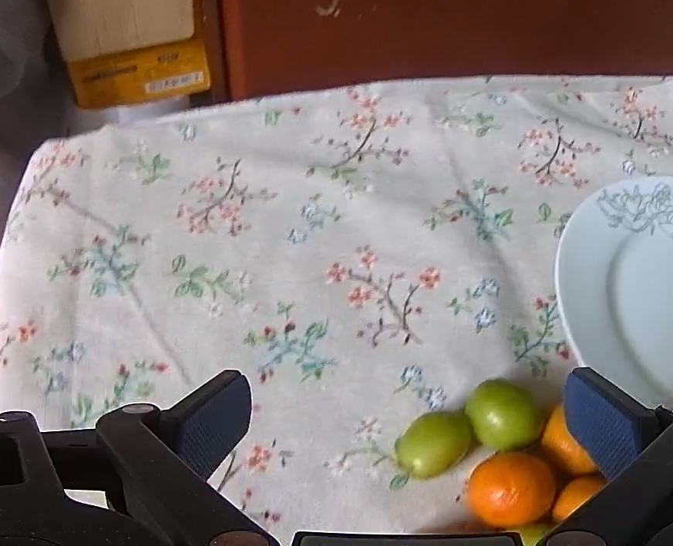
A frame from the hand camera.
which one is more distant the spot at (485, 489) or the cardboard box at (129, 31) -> cardboard box at (129, 31)
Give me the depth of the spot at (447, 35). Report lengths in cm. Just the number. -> 34.4
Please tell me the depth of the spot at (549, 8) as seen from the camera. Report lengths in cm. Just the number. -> 33.1
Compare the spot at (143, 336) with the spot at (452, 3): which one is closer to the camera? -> spot at (143, 336)
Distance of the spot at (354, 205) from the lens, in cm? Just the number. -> 31.3
